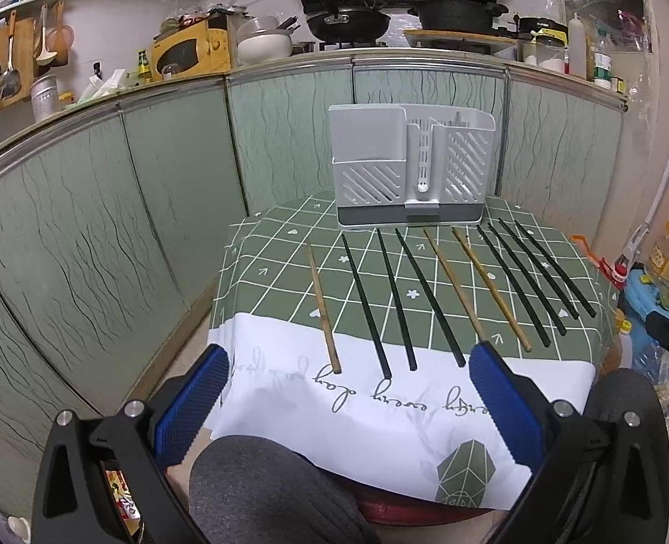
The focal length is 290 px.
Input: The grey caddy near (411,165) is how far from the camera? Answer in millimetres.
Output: 384 mm from the camera.
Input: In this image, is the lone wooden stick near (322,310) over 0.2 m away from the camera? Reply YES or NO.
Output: YES
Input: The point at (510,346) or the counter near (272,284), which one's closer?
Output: The point at (510,346) is in front.
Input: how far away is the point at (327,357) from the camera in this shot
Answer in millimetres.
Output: It's 262 mm away.
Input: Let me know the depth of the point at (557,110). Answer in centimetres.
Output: I'd estimate 55.3 cm.
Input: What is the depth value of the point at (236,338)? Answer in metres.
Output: Its depth is about 0.297 m.
